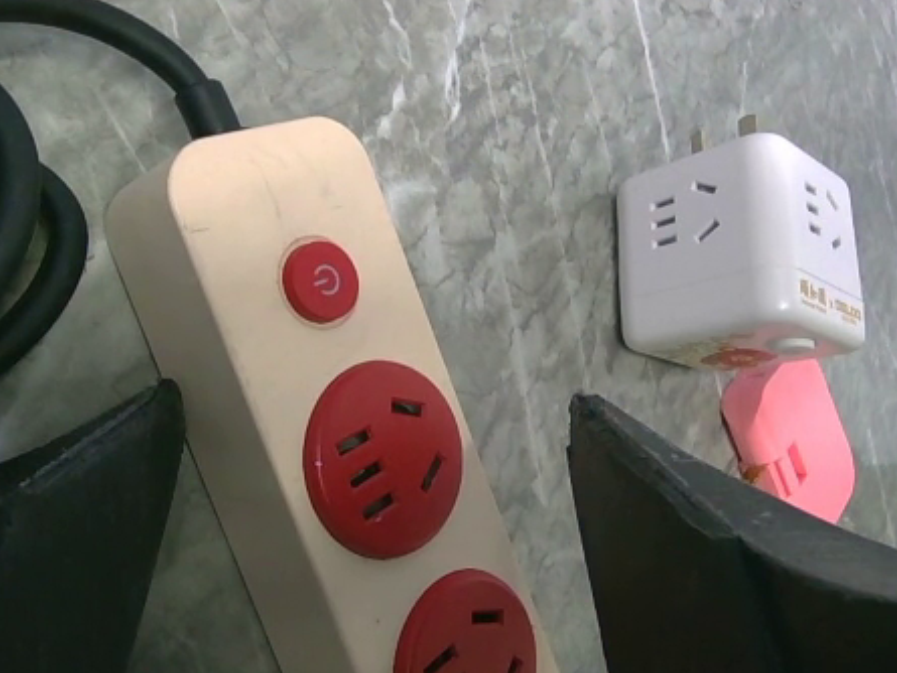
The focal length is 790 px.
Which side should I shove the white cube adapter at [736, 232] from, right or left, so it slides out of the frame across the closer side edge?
left
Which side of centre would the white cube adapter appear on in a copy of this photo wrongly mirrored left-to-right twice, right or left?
right
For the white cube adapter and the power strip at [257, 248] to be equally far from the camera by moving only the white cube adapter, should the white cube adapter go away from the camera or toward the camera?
toward the camera
